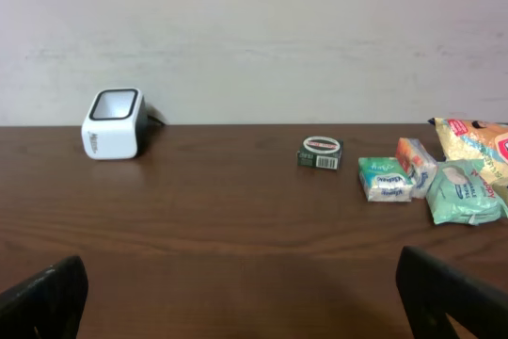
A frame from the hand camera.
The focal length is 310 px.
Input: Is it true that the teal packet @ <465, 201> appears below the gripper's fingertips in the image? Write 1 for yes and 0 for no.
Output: 0
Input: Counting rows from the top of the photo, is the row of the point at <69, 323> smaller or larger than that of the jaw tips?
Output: larger
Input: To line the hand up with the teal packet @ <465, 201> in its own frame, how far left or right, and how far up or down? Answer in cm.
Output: right 25.8 cm / down 10.5 cm
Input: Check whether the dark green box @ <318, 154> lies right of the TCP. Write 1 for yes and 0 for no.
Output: 1
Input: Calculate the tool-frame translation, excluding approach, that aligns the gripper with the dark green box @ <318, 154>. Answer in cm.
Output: right 12.1 cm / down 10.0 cm
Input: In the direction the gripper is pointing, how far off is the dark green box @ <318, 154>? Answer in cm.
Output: 35.1 cm
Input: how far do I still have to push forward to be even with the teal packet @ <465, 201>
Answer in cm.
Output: 22.5 cm
